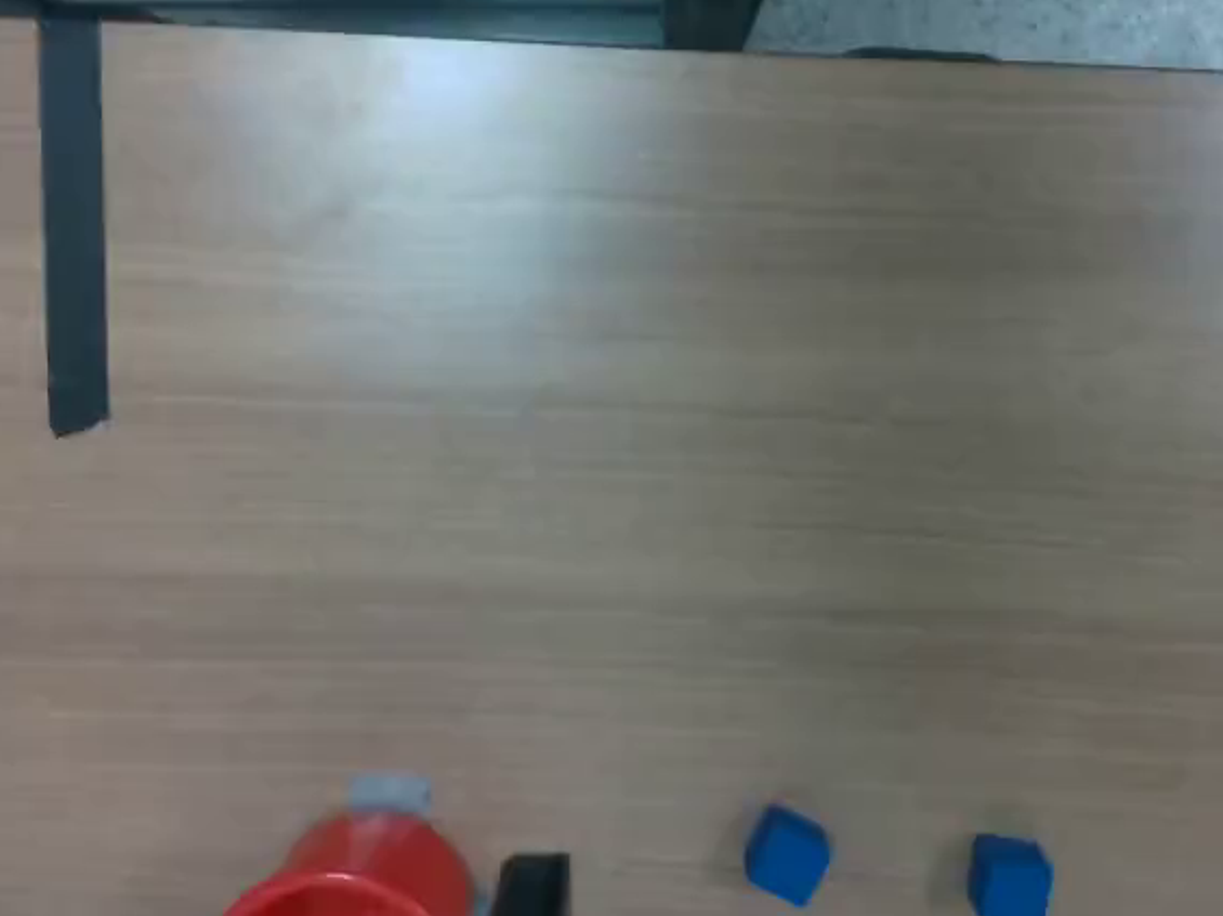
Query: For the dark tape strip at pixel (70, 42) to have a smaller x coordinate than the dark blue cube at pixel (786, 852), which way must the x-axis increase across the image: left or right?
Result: Right
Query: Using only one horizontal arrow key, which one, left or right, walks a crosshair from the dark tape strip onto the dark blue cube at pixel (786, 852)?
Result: Right
